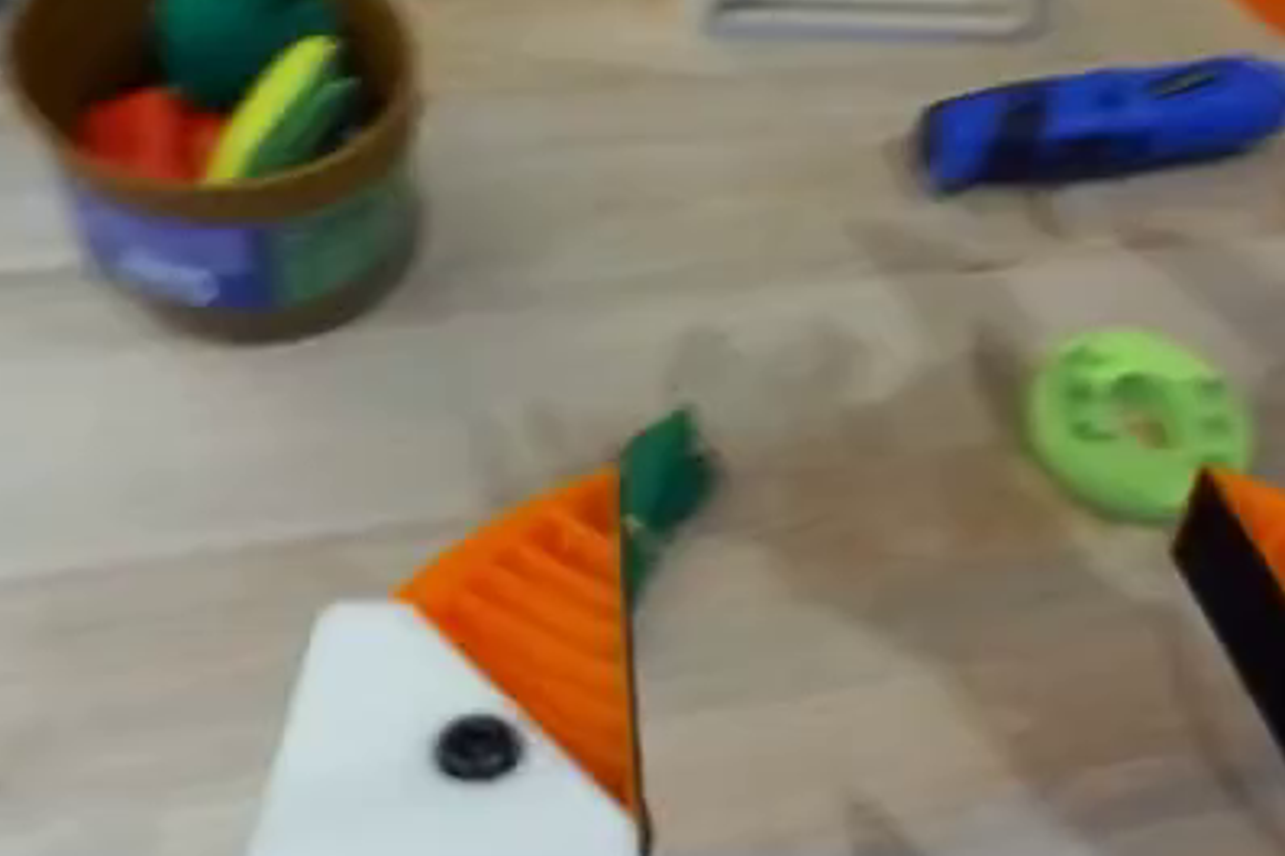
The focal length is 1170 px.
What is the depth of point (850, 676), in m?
0.426
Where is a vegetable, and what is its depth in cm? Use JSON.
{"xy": [660, 476], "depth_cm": 42.9}
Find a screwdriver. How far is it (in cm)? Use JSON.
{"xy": [1115, 117], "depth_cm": 55.0}
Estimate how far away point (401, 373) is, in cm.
46.8
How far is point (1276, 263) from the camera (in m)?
0.567
